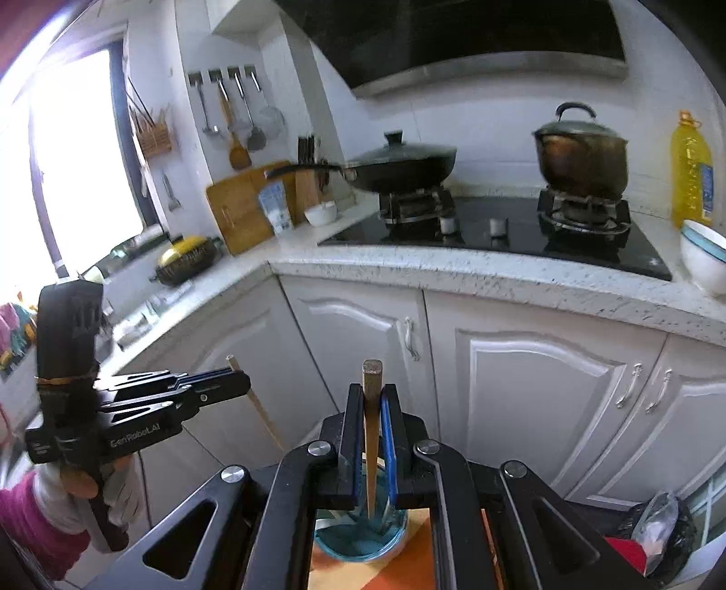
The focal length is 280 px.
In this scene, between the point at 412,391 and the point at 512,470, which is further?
the point at 412,391

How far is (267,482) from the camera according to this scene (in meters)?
0.066

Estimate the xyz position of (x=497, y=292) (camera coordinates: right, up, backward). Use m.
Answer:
(0.191, 0.042, -0.372)

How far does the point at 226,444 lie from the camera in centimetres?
70.1

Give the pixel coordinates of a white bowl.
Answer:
(703,257)

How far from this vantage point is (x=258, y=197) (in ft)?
2.856

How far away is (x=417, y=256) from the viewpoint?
1.546 feet

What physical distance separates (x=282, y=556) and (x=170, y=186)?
4.143 ft

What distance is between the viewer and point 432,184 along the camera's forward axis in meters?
0.618

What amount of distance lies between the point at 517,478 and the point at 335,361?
31.50 inches

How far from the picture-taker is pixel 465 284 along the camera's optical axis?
399 mm

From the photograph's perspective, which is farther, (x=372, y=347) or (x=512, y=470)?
(x=372, y=347)

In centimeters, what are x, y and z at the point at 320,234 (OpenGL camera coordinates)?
(-13.2, 25.6, -78.5)

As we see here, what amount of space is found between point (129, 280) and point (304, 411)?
873 millimetres

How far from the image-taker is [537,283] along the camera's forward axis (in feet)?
1.059

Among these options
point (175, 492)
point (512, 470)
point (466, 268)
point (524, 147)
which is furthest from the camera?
point (524, 147)

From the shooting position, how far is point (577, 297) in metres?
0.292

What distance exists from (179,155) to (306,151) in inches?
22.29

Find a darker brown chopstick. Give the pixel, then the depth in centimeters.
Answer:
[371, 436], 11.3 centimeters
